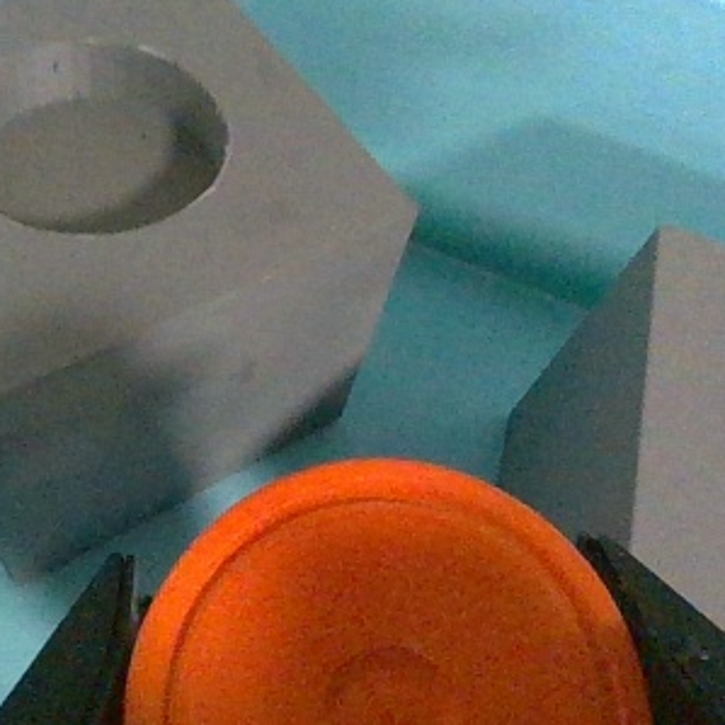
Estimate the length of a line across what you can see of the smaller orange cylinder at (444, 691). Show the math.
Real size ≈ 4.4 cm
Endpoints: (127, 691), (646, 691)
Size in the image = 646 − 127 = 519 px
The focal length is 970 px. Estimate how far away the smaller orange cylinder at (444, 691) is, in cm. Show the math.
Distance from the camera = focal length × real size / size in the image = 970 × 4.4 / 519 = 8.2 cm
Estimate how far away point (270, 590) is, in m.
0.085
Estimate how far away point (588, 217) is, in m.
0.250
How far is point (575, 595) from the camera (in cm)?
8.5
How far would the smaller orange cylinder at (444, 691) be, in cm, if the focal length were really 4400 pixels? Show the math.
Distance from the camera = focal length × real size / size in the image = 4400 × 4.4 / 519 = 37.3 cm
